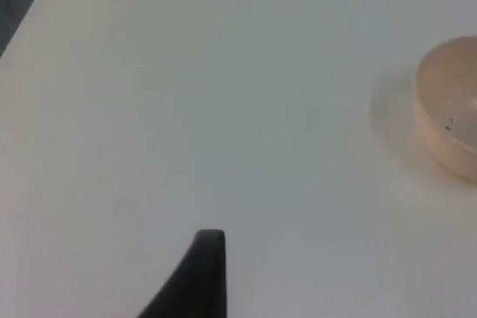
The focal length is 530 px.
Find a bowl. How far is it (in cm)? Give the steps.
Position in the image: (466, 77)
Endpoints: (464, 37), (464, 178)
Span in pixels = 178 − 37 = 141 px
Actual span ≈ 13.2 cm
Distance = focal length × actual span ÷ span in pixels = 530 × 13.2 ÷ 141 = 49.6 cm
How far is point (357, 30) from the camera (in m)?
0.598
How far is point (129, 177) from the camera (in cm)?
46.6
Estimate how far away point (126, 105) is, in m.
0.519
